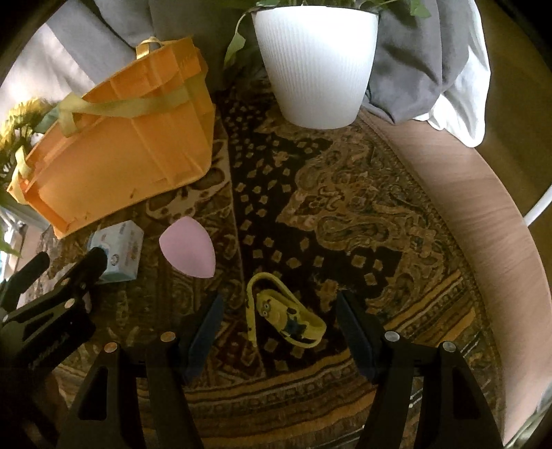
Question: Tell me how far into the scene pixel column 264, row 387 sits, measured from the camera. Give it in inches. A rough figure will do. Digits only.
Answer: 4

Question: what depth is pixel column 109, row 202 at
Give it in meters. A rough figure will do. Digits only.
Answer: 0.20

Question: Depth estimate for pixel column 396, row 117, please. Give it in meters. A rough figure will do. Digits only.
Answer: 0.23

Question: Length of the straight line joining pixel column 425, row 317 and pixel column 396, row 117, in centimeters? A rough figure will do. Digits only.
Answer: 25

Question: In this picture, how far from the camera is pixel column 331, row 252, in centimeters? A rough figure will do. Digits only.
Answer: 15

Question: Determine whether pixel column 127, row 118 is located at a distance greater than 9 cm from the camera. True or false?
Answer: true

